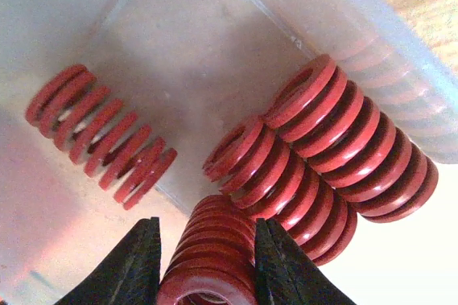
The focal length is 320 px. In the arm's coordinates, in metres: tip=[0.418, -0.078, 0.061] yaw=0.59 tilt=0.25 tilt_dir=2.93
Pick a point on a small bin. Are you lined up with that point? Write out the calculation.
Small bin: at (184, 14)
Where the gripper would land: (208, 232)
Offset right in the image: about -0.015 m
Offset up in the image: about 0.065 m
Image right, in the arm's axes = (cos(yaw), sin(yaw)) = (cos(0.59), sin(0.59)) = (0.831, 0.556)
Image up, in the arm's axes = (-sin(yaw), cos(yaw)) = (-0.556, 0.831)
Move = offset right * image right + offset up * image up = -0.015 * (0.831, 0.556) + 0.065 * (-0.556, 0.831) = (-0.049, 0.046) m
Target = tip + move = (0.418, -0.078) + (-0.049, 0.046) = (0.369, -0.032) m
Distance to move = sqrt((-0.049)^2 + 0.046^2) = 0.067 m
Lined up (within 0.02 m)? 0.067 >= 0.02, so no
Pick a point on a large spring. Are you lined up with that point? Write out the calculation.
Large spring: at (212, 255)
Where the gripper would land: (208, 232)
Offset right in the image: about 0.004 m
Offset up in the image: about 0.001 m
Image right, in the arm's axes = (cos(yaw), sin(yaw)) = (cos(0.59), sin(0.59)) = (0.831, 0.556)
Image up, in the arm's axes = (-sin(yaw), cos(yaw)) = (-0.556, 0.831)
Move = offset right * image right + offset up * image up = 0.004 * (0.831, 0.556) + 0.001 * (-0.556, 0.831) = (0.003, 0.003) m
Target = tip + move = (0.418, -0.078) + (0.003, 0.003) = (0.421, -0.075) m
Distance to move = sqrt(0.003^2 + 0.003^2) = 0.004 m
Lined up (within 0.02 m)? 0.004 < 0.02, so yes
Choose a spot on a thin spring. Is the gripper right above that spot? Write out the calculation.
Thin spring: at (100, 136)
Where the gripper would land: (208, 232)
Offset right in the image: about -0.042 m
Offset up in the image: about 0.023 m
Image right, in the arm's axes = (cos(yaw), sin(yaw)) = (cos(0.59), sin(0.59)) = (0.831, 0.556)
Image up, in the arm's axes = (-sin(yaw), cos(yaw)) = (-0.556, 0.831)
Move = offset right * image right + offset up * image up = -0.042 * (0.831, 0.556) + 0.023 * (-0.556, 0.831) = (-0.048, -0.004) m
Target = tip + move = (0.418, -0.078) + (-0.048, -0.004) = (0.370, -0.082) m
Distance to move = sqrt((-0.048)^2 + (-0.004)^2) = 0.048 m
Lined up (within 0.02 m)? 0.048 >= 0.02, so no
